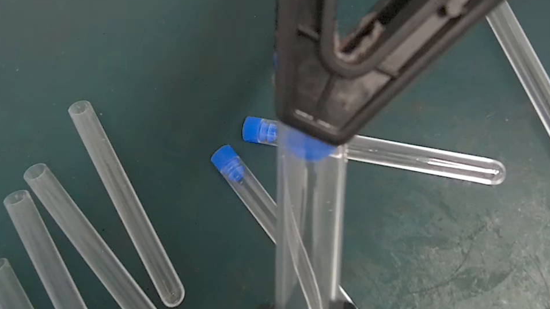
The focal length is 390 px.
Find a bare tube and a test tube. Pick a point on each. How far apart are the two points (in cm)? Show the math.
Bare tube: at (546, 99), depth: about 23.7 cm
Test tube: at (123, 195), depth: about 25.7 cm
Offset across the image: about 27.5 cm
Depth offset = 25.7 - 23.7 = 2.0 cm
Total distance = sqrt(offset across the image^2 + depth offset^2) = sqrt(27.5^2 + 2.0^2) = 27.6 cm
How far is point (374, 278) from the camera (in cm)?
22.3
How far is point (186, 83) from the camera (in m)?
0.276
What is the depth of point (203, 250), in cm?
24.2
